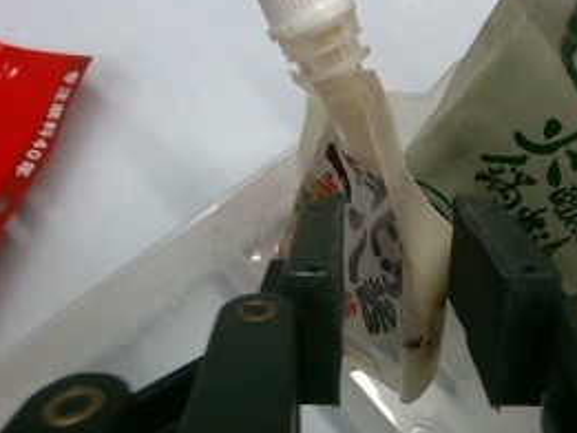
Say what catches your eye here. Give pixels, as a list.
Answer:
- white spouted pouch [365, 160]

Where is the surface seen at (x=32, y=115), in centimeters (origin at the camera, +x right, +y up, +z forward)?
(-11.6, 4.7, 23.7)

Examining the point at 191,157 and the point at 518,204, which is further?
the point at 191,157

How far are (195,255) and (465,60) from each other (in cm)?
14.9

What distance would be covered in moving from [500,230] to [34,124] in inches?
8.70

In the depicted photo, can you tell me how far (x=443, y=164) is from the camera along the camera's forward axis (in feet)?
0.616

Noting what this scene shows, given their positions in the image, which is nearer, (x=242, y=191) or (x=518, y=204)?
(x=518, y=204)

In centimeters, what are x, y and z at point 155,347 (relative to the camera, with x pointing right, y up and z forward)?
(-5.7, -5.8, 22.3)

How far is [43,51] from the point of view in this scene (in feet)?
0.822

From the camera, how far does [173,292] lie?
0.758ft

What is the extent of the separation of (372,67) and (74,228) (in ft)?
0.584

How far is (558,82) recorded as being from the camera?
14.5 centimetres

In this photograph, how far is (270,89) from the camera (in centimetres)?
26.6

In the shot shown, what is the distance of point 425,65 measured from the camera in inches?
11.00

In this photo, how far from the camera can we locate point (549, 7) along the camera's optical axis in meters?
0.131

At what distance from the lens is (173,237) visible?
0.779 ft

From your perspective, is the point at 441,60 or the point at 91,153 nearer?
the point at 91,153

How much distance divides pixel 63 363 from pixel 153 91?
0.446ft
